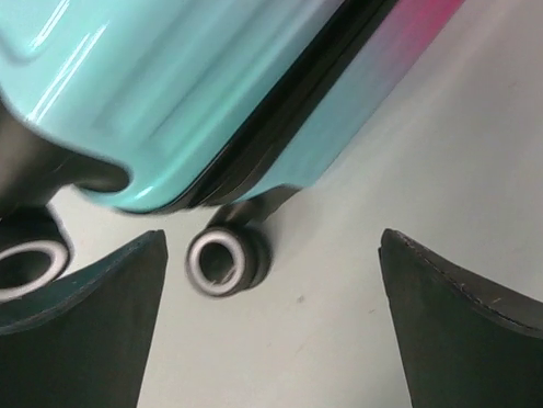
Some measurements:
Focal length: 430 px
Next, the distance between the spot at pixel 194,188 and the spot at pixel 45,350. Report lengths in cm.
They're about 16.9 cm apart.

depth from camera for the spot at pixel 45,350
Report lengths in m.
I'd say 0.072 m.

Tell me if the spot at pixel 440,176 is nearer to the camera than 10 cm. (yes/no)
No

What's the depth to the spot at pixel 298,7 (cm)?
The spot at pixel 298,7 sits about 19.1 cm away.

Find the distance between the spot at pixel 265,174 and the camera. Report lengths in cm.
About 25.0 cm from the camera.

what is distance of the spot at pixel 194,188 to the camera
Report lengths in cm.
About 23.7 cm from the camera.

